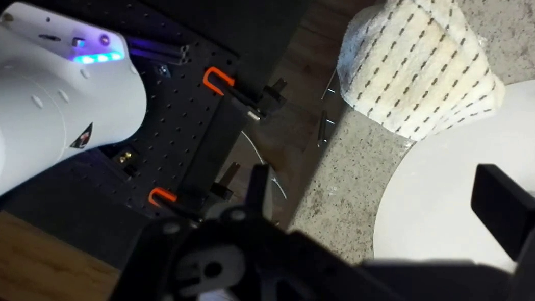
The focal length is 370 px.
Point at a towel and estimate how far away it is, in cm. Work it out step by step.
Location: (421, 84)
Endpoints: (341, 86), (465, 18)
Apparent size = √((465 − 341)² + (86 − 18)²) = 141 px
Real size ≈ 16.5 cm
Distance = focal length × real size ÷ apparent size = 370 × 16.5 ÷ 141 = 43.3 cm
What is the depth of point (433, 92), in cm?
43.8
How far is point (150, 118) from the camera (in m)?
0.55
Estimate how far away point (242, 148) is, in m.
1.42
